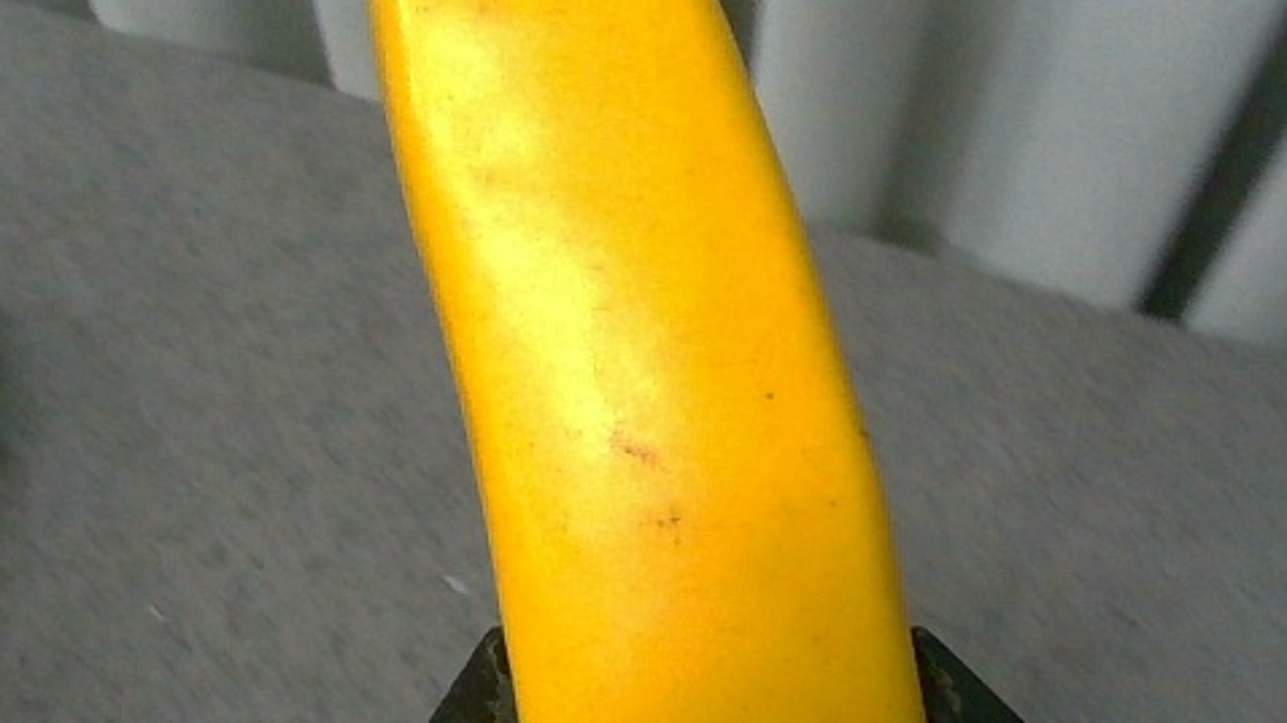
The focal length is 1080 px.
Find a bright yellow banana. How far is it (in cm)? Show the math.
Position in the image: (638, 454)
Endpoints: (471, 435), (844, 376)
Span in the image = √((844 - 471)² + (435 - 376)²) = 378 px
Actual span ≈ 2.9 cm
Depth = focal length · actual span / span in the image = 1080 · 2.9 / 378 = 8.3 cm
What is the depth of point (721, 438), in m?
0.077
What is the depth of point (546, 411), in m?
0.080
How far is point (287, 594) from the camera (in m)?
0.327
